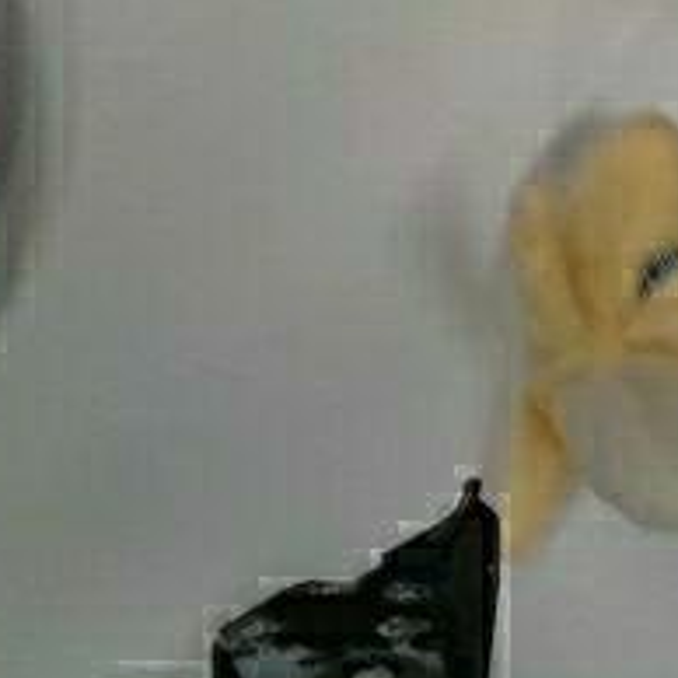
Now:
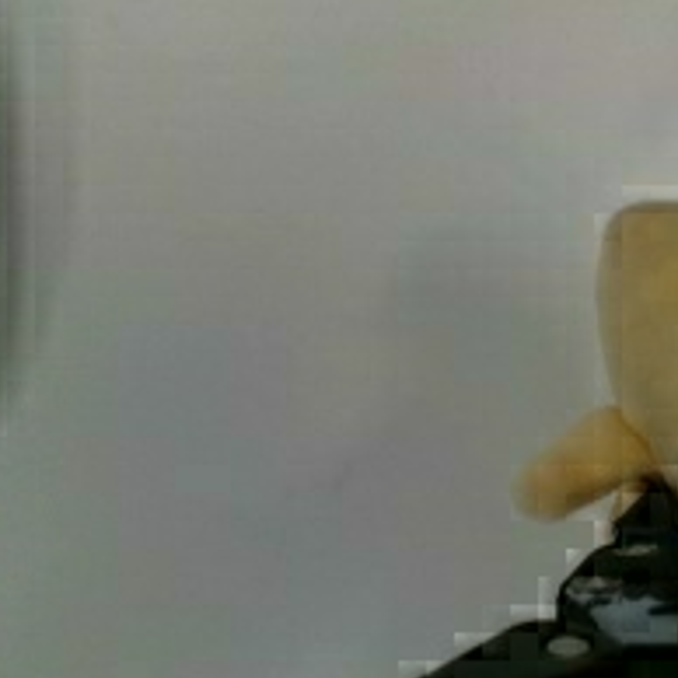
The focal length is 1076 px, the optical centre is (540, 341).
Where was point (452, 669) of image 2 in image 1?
on the gripper
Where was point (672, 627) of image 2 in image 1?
on the gripper
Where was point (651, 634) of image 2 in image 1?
on the gripper
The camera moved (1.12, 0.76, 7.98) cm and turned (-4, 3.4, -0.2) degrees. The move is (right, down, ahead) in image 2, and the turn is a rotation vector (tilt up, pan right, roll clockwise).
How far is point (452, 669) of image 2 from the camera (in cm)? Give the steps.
Same point in image 1: it moves with the camera, so can't triangulate
Depth by eye ≈ 10.6 cm
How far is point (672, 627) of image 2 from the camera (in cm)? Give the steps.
Same point in image 1: it moves with the camera, so can't triangulate
Depth by eye ≈ 11.4 cm
